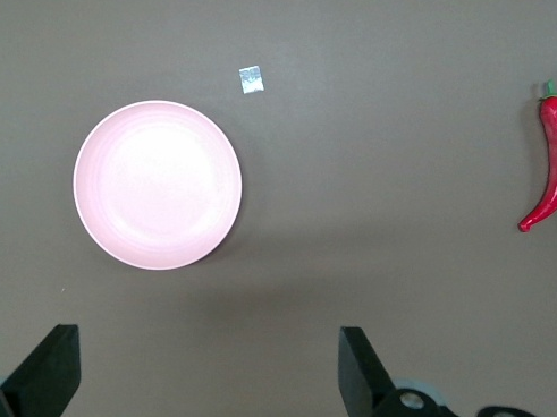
left or right of the jaws: the pink plate @ (158, 185)
Answer in JSON.
Answer: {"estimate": "left"}
Would moving the gripper 30 inches in its pointing direction leave it still before the pink plate @ (158, 185)? Answer in JSON.
Answer: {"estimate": false}
